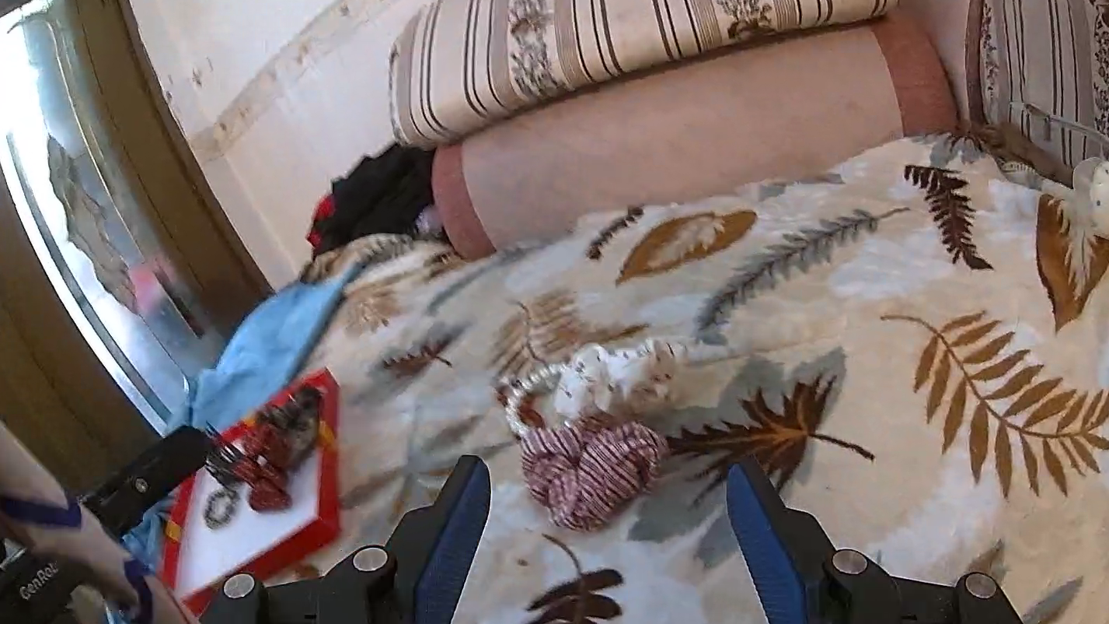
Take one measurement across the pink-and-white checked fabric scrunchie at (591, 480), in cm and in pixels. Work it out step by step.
True size ≈ 6.8 cm
Edges: (589, 415), (603, 526)
Size in the image = sqrt((603 - 589)^2 + (526 - 415)^2) = 112 px
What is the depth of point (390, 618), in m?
0.064
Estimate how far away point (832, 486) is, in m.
0.229
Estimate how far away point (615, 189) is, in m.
0.634
